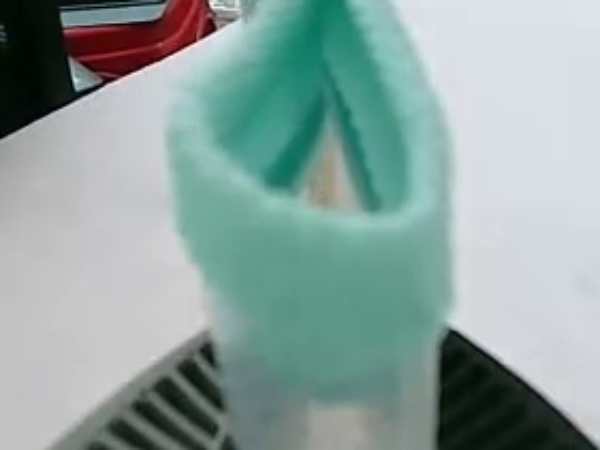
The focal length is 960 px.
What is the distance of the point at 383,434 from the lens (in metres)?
0.102

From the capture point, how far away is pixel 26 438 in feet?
1.077

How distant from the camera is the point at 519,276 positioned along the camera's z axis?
344 mm

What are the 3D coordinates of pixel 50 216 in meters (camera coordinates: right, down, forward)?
(-0.103, -0.004, 0.411)

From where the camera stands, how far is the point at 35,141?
0.454 metres

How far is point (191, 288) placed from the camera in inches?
14.39

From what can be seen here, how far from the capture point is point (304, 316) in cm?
9.2

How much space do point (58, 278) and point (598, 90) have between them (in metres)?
0.241

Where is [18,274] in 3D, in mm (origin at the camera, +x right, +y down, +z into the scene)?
(-109, 18, 388)

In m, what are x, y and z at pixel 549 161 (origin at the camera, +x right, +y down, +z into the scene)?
(0.102, -0.026, 0.388)

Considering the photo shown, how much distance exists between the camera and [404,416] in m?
0.101

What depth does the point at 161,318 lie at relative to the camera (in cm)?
35.7

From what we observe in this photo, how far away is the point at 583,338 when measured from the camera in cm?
32.0
